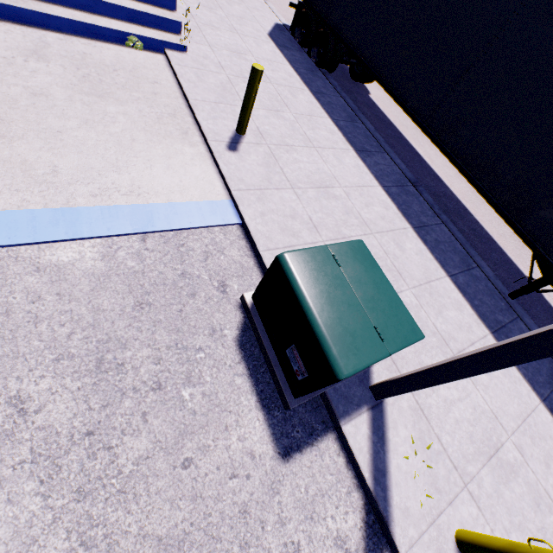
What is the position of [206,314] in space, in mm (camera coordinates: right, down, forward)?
(-875, 473, 3479)

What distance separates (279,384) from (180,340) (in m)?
1.26

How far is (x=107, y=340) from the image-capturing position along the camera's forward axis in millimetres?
2930

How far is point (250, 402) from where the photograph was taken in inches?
123

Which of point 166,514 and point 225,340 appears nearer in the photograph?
point 166,514

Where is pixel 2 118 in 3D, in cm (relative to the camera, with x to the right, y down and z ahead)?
(-380, -219, 383)

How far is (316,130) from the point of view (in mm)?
6766

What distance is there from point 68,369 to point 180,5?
387 inches

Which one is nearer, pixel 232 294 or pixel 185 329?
pixel 185 329

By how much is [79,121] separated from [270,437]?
5.30 m

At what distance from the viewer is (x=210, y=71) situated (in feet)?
21.0

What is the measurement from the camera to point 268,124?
239 inches

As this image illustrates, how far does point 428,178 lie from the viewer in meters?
8.29

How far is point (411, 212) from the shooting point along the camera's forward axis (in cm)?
633

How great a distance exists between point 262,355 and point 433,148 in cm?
1017

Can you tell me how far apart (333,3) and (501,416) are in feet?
36.0

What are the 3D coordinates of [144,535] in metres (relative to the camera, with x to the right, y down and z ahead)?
(-1.09, 2.14, 2.29)

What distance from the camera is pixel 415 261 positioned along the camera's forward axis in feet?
17.7

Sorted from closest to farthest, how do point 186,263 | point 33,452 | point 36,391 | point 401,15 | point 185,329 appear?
point 33,452 < point 36,391 < point 185,329 < point 186,263 < point 401,15

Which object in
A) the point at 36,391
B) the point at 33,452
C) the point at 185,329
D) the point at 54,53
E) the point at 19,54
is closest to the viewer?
the point at 33,452

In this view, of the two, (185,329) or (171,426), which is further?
(185,329)

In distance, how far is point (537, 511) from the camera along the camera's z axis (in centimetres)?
354

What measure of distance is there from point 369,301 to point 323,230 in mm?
2216
